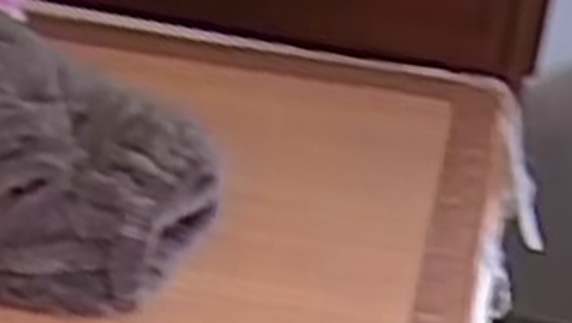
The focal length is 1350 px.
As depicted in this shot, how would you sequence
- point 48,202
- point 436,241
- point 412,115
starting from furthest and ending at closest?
point 412,115, point 436,241, point 48,202

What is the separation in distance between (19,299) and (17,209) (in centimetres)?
7.6

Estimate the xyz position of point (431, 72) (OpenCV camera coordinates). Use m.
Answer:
(0.156, -0.096, 1.466)

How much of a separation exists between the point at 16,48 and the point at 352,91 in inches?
14.19

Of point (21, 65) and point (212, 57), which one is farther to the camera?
point (212, 57)

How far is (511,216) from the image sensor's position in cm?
133.1

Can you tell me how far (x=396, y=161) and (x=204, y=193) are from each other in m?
0.26

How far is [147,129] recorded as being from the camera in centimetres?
118.4

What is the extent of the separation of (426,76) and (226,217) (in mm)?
326

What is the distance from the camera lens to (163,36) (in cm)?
151.3

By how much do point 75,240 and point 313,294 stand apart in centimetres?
21.3

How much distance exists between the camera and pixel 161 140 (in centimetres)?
117.4

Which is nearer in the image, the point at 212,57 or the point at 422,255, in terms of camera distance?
the point at 422,255

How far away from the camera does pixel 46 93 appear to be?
126.8cm

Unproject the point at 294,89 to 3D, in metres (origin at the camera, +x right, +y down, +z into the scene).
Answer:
(0.009, -0.076, 1.429)

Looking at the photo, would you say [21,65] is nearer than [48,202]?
No

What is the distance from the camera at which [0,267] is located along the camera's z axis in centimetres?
110.5

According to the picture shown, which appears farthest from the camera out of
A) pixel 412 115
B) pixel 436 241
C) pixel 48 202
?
pixel 412 115

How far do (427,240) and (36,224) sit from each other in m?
0.36

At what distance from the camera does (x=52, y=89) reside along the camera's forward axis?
4.143ft

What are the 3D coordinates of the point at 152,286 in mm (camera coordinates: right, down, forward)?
(-113, 106, 1146)

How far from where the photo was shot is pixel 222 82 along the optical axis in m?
1.48
